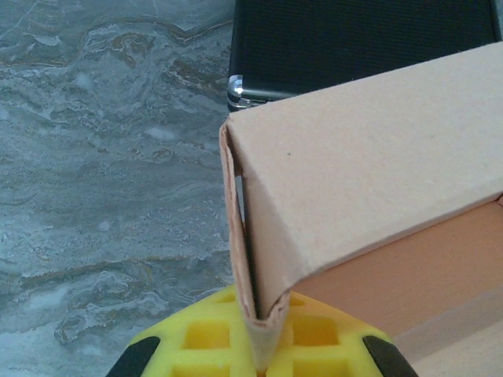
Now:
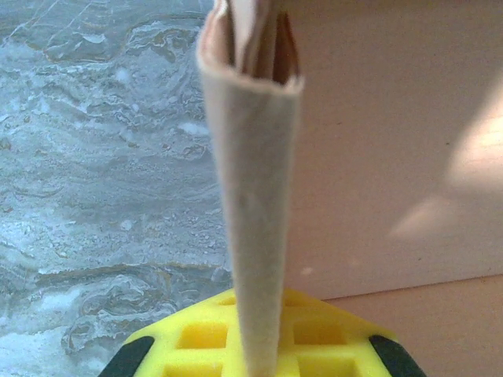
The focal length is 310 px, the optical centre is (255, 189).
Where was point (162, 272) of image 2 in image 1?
[142, 265]
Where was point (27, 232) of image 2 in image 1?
[4, 240]
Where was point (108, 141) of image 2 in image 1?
[76, 147]
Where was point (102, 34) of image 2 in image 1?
[56, 37]
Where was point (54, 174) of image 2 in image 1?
[25, 182]
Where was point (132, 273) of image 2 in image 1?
[115, 269]
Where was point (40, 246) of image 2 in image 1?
[20, 251]
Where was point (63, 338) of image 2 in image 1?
[55, 331]
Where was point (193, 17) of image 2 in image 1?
[150, 21]
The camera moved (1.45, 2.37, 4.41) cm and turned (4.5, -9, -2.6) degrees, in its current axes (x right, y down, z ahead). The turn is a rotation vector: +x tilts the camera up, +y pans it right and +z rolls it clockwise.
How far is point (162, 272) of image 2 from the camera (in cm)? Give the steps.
Match in image 1: (142, 265)
Lens distortion: small
Corrected for the turn = (142, 265) rotated by (-4.5, 9, 2.6) degrees = (189, 283)
Parallax in x = 189 - 162 = 27 px
Pixels from centre = 189 - 255 = -66 px
Depth = (focal length * move right - pixels from centre * move ahead) / parallax = (310 * 1.45 - (-66) * 4.41) / 27 = (449.5 - (-291.06)) / 27 = 740.56 / 27 = 27.4 cm
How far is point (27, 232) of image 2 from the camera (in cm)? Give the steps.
Match in image 1: (4, 240)
Lens distortion: small
Corrected for the turn = (4, 240) rotated by (-4.5, 9, 2.6) degrees = (71, 249)
Parallax in x = 71 - 27 = 44 px
Pixels from centre = 71 - 255 = -184 px
Depth = (focal length * move right - pixels from centre * move ahead) / parallax = (310 * 1.45 - (-184) * 4.41) / 44 = (449.5 - (-811.44)) / 44 = 1260.94 / 44 = 28.7 cm
